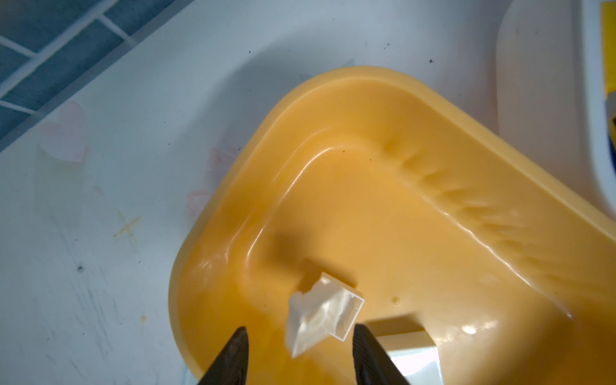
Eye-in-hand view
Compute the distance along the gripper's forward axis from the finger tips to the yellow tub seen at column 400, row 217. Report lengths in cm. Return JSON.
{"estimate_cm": 7}

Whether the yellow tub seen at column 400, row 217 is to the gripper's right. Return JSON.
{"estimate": true}

